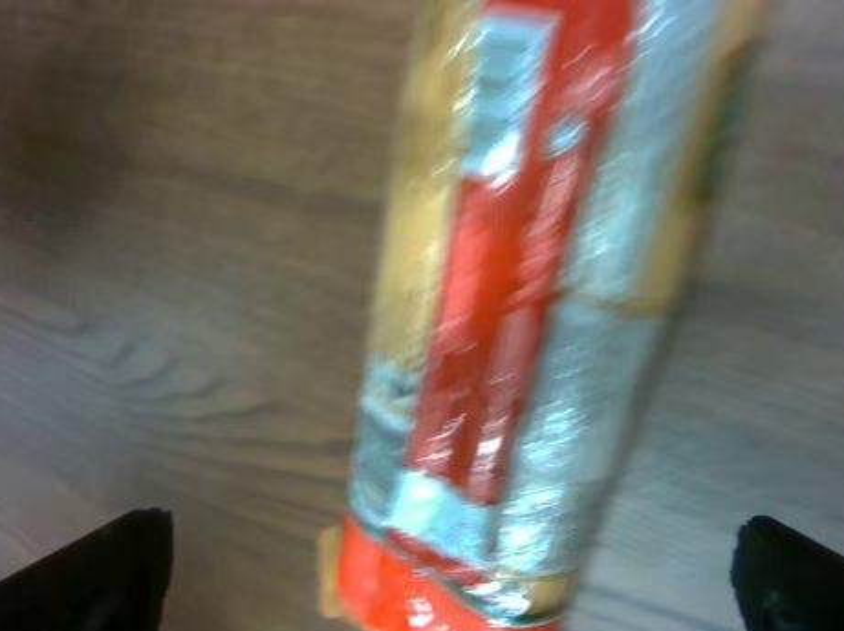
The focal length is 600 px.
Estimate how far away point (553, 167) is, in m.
0.127
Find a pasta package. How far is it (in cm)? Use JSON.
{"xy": [568, 106], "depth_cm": 12.3}
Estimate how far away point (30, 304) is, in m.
0.326
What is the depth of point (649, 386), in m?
0.169
